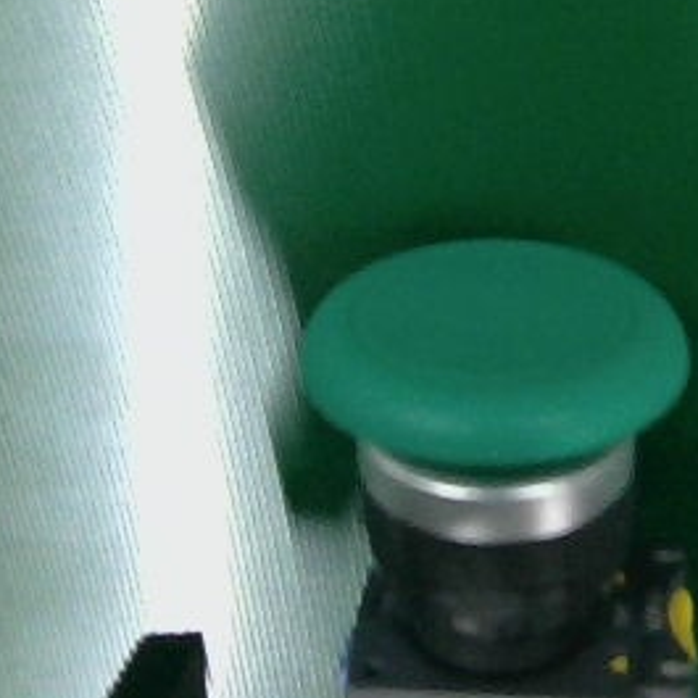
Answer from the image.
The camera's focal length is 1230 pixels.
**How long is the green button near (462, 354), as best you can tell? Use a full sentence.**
A ruler laid along the green button near (462, 354) would read about 1.5 in.

